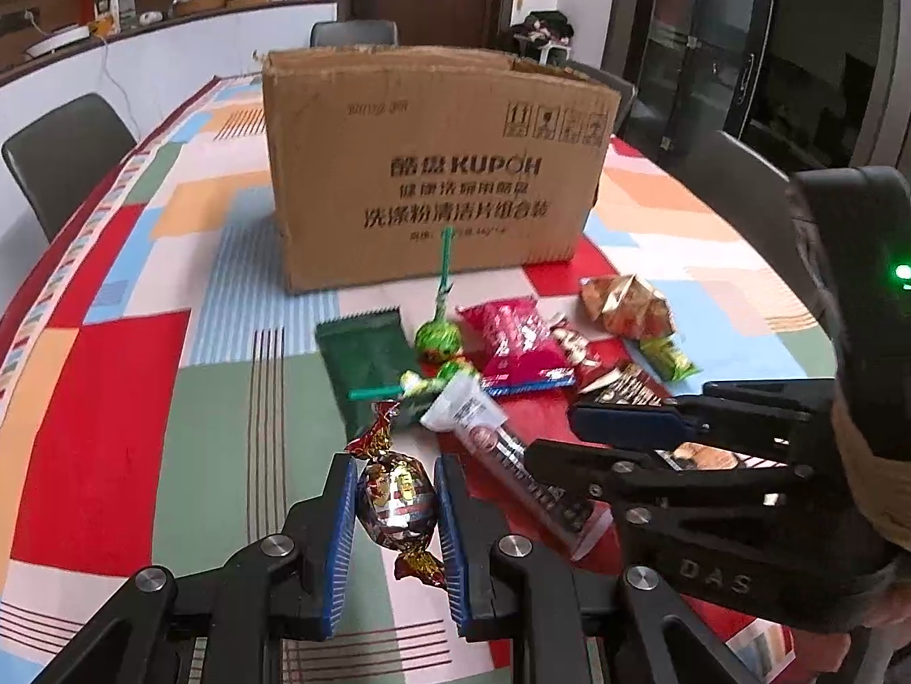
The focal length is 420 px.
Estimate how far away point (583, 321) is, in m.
0.283
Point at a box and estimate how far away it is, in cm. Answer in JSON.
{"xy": [390, 144], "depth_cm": 21.6}
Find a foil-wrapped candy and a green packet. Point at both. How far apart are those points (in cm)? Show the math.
Foil-wrapped candy: at (398, 499), depth ≈ 10.7 cm
Green packet: at (367, 353), depth ≈ 24.2 cm
Gap across the image ≈ 4.4 cm
Depth gap = 24.2 - 10.7 = 13.5 cm
Straight-line distance = sqrt(gap across the image^2 + depth gap^2) = sqrt(4.4^2 + 13.5^2) = 14.2 cm
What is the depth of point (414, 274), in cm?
29.7
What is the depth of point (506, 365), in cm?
22.4
